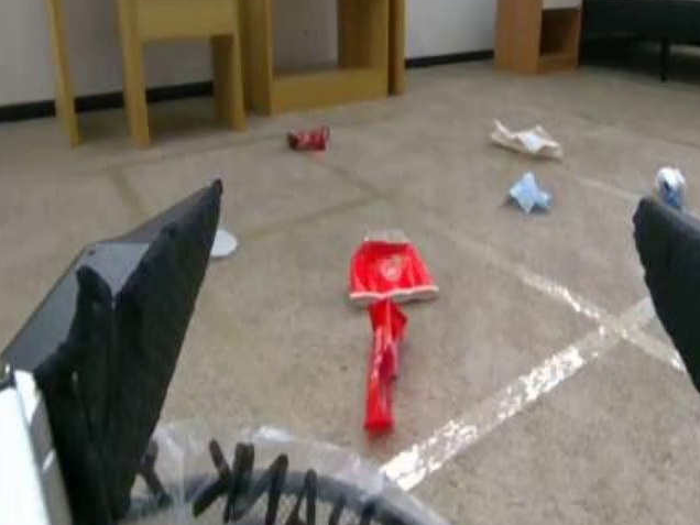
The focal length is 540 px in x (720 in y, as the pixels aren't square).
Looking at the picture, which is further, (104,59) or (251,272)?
(104,59)

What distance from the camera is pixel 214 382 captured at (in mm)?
803

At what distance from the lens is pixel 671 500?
609mm

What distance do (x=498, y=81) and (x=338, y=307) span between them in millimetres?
2062

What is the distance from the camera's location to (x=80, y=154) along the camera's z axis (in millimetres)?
1727

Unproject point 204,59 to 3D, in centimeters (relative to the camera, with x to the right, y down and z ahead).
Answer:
(-64.3, -67.6, 239.0)

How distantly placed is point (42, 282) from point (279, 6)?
5.736 feet

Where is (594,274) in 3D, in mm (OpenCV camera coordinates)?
(489, 18, 1043)

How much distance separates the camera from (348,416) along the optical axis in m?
0.73

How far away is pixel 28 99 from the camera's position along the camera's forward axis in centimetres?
207.1

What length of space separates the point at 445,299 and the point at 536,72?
222.4 cm

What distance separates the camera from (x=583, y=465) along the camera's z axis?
657 millimetres

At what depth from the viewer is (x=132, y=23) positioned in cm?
166.4

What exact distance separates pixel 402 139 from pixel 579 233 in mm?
778

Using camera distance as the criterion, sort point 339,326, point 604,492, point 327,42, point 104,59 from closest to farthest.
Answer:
point 604,492 < point 339,326 < point 104,59 < point 327,42

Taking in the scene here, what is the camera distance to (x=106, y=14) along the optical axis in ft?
7.00

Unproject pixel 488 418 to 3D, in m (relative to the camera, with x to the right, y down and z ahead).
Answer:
(0.188, 0.158, 0.729)

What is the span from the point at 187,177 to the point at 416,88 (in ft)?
4.47

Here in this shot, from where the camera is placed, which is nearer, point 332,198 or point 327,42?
point 332,198

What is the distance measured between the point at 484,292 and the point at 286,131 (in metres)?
1.11

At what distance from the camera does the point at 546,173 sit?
1.54m

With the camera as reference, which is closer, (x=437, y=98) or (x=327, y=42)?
(x=437, y=98)

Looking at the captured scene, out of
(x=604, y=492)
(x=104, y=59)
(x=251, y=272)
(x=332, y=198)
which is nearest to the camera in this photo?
(x=604, y=492)
